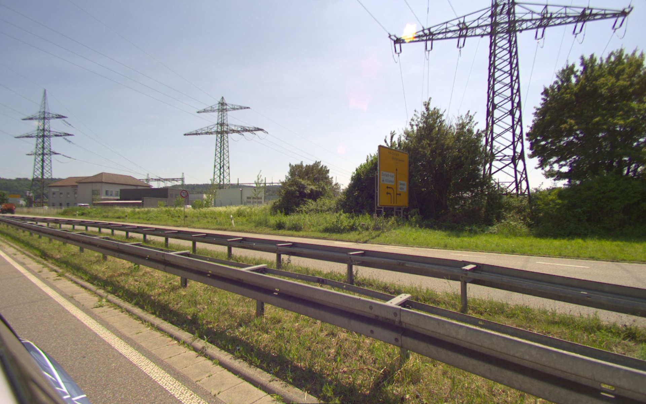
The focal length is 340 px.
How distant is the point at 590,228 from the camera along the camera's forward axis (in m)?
17.7

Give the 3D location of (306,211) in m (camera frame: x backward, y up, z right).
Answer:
(-31.74, -1.01, -1.06)

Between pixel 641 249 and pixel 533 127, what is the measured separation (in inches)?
478

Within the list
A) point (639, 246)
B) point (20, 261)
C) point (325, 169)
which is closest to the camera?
point (20, 261)

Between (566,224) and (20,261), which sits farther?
(566,224)

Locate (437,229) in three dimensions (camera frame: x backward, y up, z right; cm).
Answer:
(-2123, -178, 756)

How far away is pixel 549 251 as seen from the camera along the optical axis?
45.4 feet

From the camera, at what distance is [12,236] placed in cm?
1512

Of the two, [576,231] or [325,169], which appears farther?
[325,169]

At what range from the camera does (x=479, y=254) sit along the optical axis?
1340 cm

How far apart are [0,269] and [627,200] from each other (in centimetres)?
2533

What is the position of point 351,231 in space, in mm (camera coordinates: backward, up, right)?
(-20182, -1804, 2035)

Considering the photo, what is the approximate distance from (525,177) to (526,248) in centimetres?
1564

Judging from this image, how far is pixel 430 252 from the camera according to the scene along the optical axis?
1397cm

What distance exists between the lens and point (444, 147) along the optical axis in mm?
24211

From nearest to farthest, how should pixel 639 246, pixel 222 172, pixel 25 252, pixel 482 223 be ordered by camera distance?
1. pixel 25 252
2. pixel 639 246
3. pixel 482 223
4. pixel 222 172

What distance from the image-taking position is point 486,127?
24809 millimetres

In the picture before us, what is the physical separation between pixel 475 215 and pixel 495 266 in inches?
546

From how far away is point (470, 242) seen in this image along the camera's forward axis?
53.2 feet

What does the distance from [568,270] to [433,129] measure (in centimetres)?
1800

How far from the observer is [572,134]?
68.6 feet

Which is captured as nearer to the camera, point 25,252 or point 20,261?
point 20,261

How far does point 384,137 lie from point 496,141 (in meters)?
9.91
